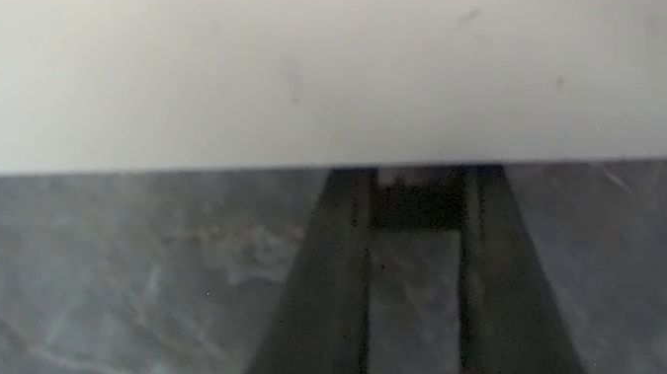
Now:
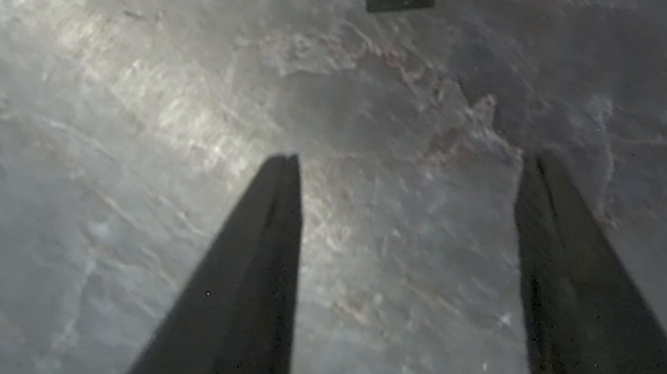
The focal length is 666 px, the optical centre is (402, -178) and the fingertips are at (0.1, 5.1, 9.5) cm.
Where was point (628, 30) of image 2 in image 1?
out of view
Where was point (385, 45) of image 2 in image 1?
[386, 252]
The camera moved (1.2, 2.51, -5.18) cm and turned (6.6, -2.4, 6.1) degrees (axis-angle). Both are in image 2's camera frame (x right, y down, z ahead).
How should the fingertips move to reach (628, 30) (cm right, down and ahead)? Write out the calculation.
In image 1: out of view, so can't triangulate
Depth ≈ 14.5 cm
Right of the camera ≈ 4.9 cm
Down from the camera ≈ 4.2 cm
From the fingertips = (right, down, depth) - fingertips = (4.9, 4.2, 14.5) - (0.1, 5.1, 9.5) = (4.8, -0.9, 5.0) cm
Would closing now pinch that exact spot? no
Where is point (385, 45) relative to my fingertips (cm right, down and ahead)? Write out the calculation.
In image 1: (386, 252)
Lens distortion: small
Without the rotation = (386, 252) rotated by (-6.6, 2.4, -6.1) degrees = (468, 368)
Parallax in y = 368 - 45 = 323 px
Pixels from centre = 368 - (-178) = 546 px
Depth = (focal length · move down - pixels from centre · move ahead) / parallax = (666 · 2.51 - 546 · (-5.18)) / 323 = (1671.66 - (-2828.28)) / 323 = 4499.94 / 323 = 13.9 cm
Right of the camera ≈ -0.4 cm
Down from the camera ≈ 4.4 cm
From the fingertips = (right, down, depth) - fingertips = (-0.4, 4.4, 13.9) - (0.1, 5.1, 9.5) = (-0.5, -0.7, 4.4) cm
Would closing now pinch that exact spot? no
